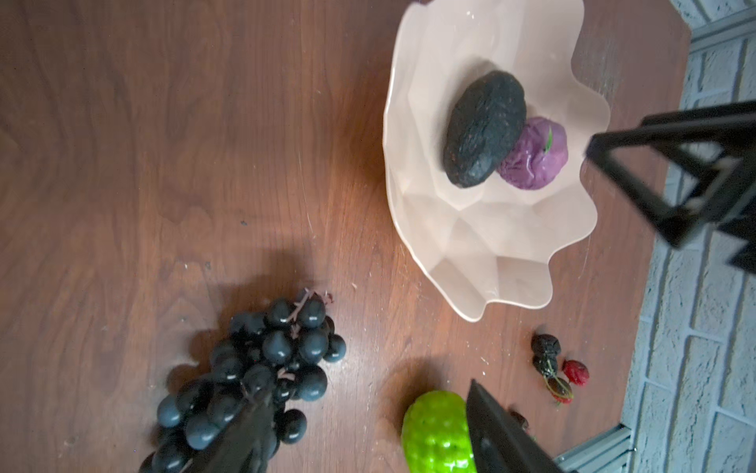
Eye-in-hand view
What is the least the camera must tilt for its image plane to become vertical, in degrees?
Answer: 61
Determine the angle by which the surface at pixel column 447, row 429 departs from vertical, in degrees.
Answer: 34
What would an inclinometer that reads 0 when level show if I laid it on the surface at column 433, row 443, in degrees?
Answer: 60
